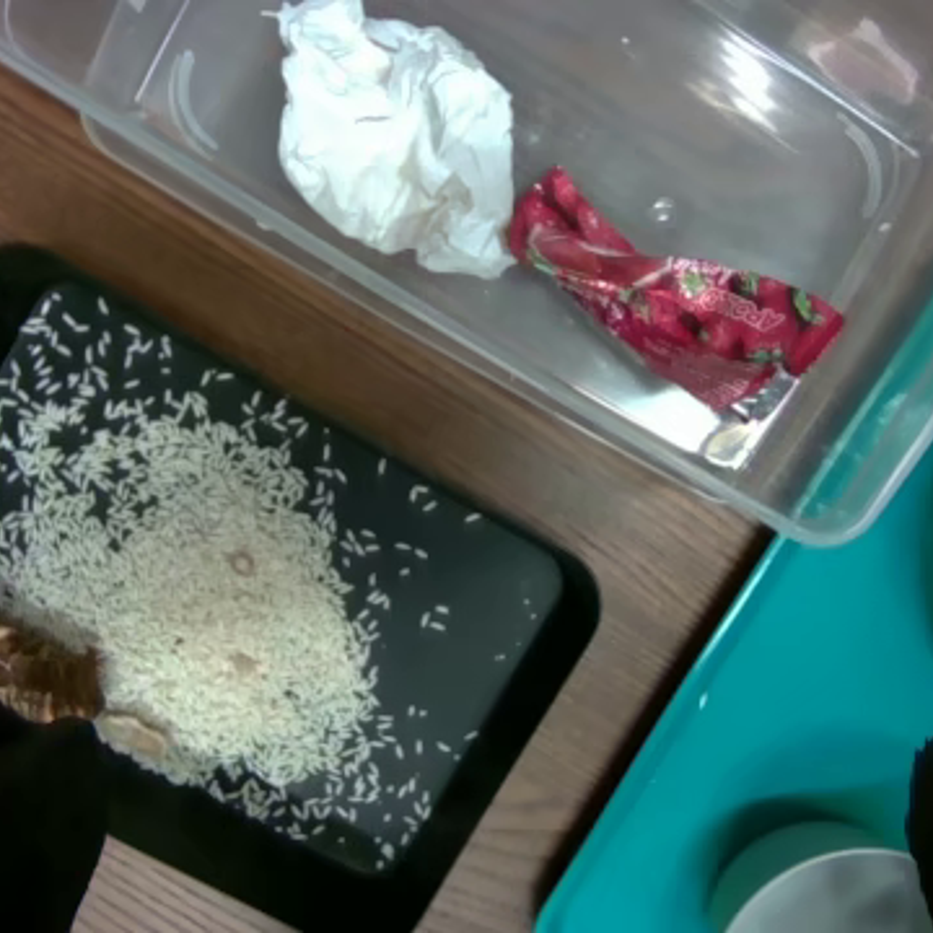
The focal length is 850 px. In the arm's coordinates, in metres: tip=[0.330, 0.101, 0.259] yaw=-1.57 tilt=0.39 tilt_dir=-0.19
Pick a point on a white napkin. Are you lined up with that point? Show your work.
White napkin: at (397, 104)
Going straight down, the gripper lands at: (461, 501)
Offset right in the image ≈ -0.025 m
Offset up in the image ≈ 0.149 m
Image right, in the arm's axes = (cos(yaw), sin(yaw)) = (cos(-1.57), sin(-1.57)) = (0.001, -1.000)
Image up, in the arm's axes = (-sin(yaw), cos(yaw)) = (1.000, 0.001)
Move = offset right × image right + offset up × image up = -0.025 × (0.001, -1.000) + 0.149 × (1.000, 0.001) = (0.149, 0.025) m
New position = tip + move = (0.330, 0.101) + (0.149, 0.025) = (0.479, 0.126) m
Length of the move = √(0.149² + 0.025²) = 0.151 m
Lined up (within 0.02 m)? 0.151 ≥ 0.02, so no
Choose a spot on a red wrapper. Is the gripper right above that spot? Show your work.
Red wrapper: at (721, 325)
Going straight down, the gripper lands at: (461, 501)
Offset right in the image ≈ 0.093 m
Offset up in the image ≈ 0.071 m
Image right, in the arm's axes = (cos(yaw), sin(yaw)) = (cos(-1.57), sin(-1.57)) = (0.001, -1.000)
Image up, in the arm's axes = (-sin(yaw), cos(yaw)) = (1.000, 0.001)
Move = offset right × image right + offset up × image up = 0.093 × (0.001, -1.000) + 0.071 × (1.000, 0.001) = (0.071, -0.093) m
New position = tip + move = (0.330, 0.101) + (0.071, -0.093) = (0.401, 0.008) m
Length of the move = √(0.071² + (-0.093)²) = 0.117 m
Lined up (within 0.02 m)? 0.117 ≥ 0.02, so no
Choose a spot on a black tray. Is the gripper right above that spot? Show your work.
Black tray: at (485, 675)
Going straight down, the gripper lands at: (461, 501)
Offset right in the image ≈ 0.011 m
Offset up in the image ≈ -0.076 m
Image right, in the arm's axes = (cos(yaw), sin(yaw)) = (cos(-1.57), sin(-1.57)) = (0.001, -1.000)
Image up, in the arm's axes = (-sin(yaw), cos(yaw)) = (1.000, 0.001)
Move = offset right × image right + offset up × image up = 0.011 × (0.001, -1.000) + (-0.076) × (1.000, 0.001) = (-0.076, -0.011) m
New position = tip + move = (0.330, 0.101) + (-0.076, -0.011) = (0.254, 0.090) m
Length of the move = √((-0.076)² + (-0.011)²) = 0.077 m
Lined up (within 0.02 m)? 0.077 ≥ 0.02, so no
